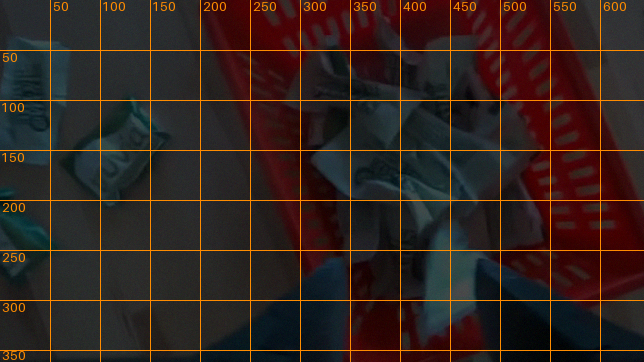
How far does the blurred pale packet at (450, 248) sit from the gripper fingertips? 0.049m.
